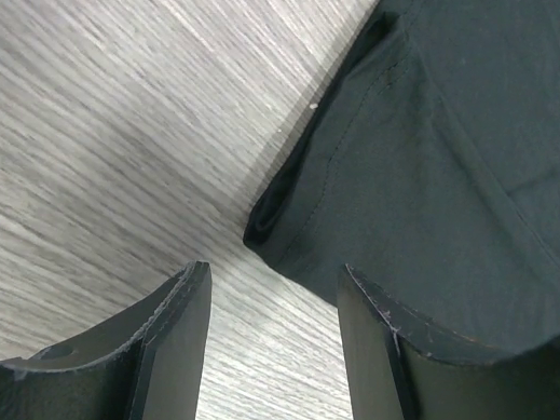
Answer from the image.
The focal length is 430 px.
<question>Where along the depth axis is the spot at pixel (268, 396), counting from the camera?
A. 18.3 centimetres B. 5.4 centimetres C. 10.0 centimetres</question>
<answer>A.</answer>
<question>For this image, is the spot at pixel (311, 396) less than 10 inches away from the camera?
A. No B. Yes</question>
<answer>B.</answer>
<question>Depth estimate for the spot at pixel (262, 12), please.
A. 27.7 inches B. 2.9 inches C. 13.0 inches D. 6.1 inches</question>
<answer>D.</answer>
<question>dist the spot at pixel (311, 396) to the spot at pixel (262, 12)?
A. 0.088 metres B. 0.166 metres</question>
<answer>B.</answer>
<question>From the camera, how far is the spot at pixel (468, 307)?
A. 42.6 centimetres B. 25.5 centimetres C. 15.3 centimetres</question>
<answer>B.</answer>
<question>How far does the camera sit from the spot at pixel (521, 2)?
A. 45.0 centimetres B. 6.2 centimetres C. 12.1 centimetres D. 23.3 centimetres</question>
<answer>D.</answer>
